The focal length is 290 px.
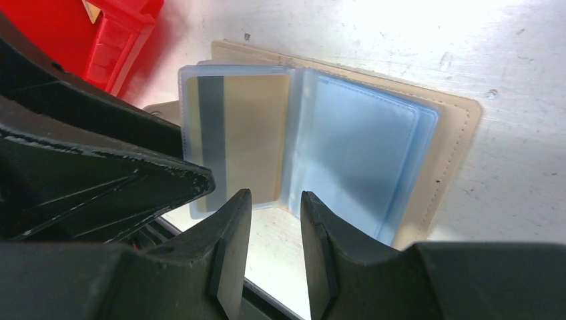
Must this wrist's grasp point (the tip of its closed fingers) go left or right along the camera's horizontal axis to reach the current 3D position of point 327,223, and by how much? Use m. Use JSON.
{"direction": "right", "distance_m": 0.019}

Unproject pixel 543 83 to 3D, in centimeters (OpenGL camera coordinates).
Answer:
(9.1, 2.6, -10.0)

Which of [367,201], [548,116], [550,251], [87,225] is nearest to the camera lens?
[550,251]

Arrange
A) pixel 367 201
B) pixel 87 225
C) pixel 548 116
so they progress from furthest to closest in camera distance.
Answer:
pixel 367 201, pixel 87 225, pixel 548 116

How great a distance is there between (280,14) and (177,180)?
0.340 ft

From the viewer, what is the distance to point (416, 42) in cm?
12.0

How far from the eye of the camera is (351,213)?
16.5 centimetres

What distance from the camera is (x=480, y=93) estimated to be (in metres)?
0.112

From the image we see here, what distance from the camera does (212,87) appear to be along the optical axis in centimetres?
14.3

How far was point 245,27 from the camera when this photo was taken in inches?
6.90

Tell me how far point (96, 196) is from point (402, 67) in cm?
14.3

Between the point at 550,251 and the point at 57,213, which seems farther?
the point at 57,213

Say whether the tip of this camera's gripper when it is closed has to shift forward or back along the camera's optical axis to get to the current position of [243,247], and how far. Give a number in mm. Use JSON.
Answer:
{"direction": "back", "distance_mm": 36}

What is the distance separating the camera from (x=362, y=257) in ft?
0.214

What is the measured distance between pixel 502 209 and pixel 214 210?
0.490 ft

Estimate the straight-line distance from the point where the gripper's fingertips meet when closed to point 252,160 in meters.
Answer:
0.033

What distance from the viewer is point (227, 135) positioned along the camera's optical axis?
0.526ft

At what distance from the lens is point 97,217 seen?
0.126 meters

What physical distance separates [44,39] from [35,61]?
0.554ft

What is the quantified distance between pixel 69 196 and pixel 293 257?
15.9cm

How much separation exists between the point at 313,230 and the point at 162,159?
75mm

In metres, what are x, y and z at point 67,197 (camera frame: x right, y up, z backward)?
(-0.087, -0.016, -0.116)

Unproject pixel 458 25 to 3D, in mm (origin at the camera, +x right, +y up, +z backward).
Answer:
(68, 51, -109)

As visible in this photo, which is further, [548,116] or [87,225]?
[87,225]

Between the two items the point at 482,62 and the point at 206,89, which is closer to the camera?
the point at 482,62

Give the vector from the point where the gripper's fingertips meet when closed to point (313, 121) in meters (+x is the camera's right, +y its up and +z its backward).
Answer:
(0.021, 0.040, -0.013)

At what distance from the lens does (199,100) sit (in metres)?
0.144
